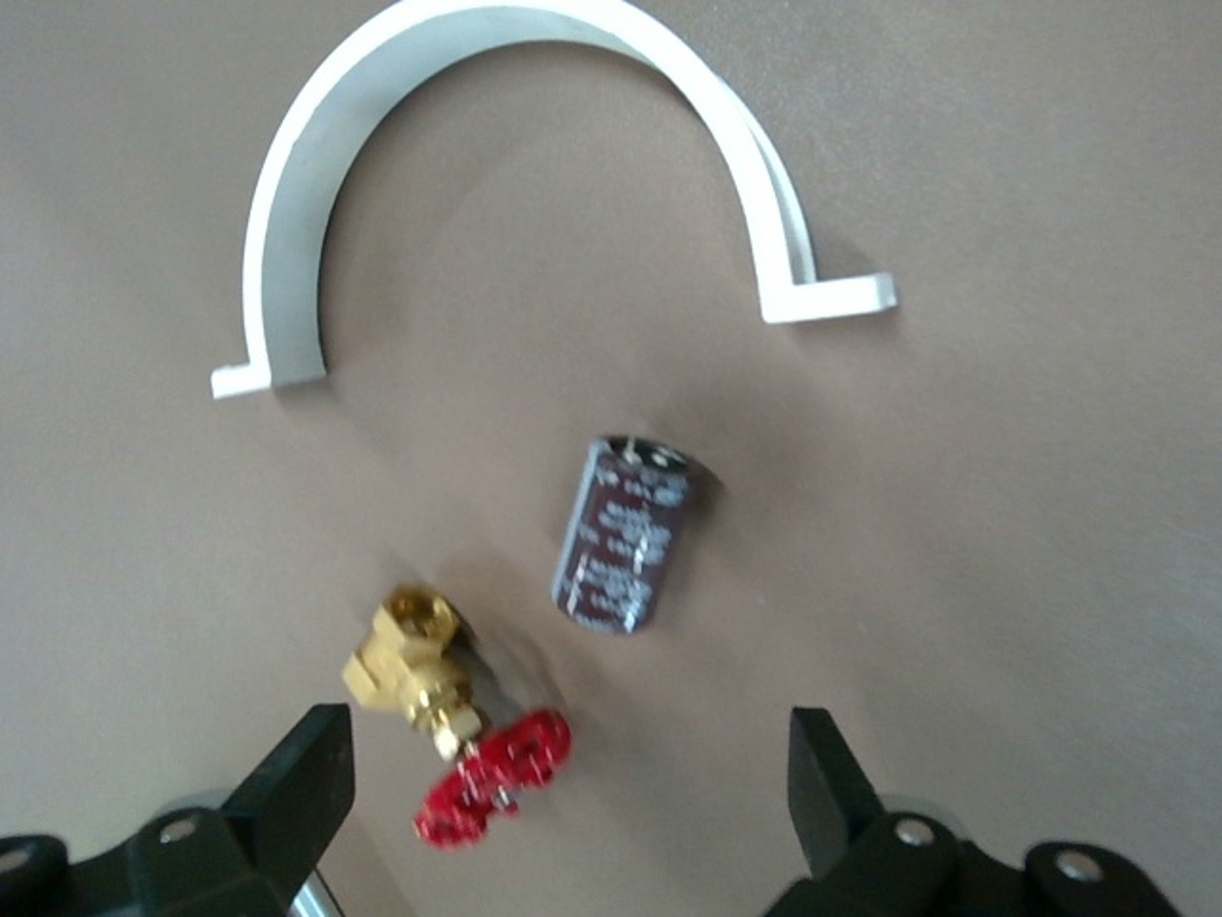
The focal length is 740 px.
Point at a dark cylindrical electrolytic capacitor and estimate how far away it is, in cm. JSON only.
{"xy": [623, 530], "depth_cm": 18.7}
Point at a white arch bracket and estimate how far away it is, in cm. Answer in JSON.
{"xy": [306, 190], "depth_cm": 21.5}
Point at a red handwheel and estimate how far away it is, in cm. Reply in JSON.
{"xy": [516, 759], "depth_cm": 20.7}
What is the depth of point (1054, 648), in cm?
18.2
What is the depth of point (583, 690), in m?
0.23
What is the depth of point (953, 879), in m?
0.10
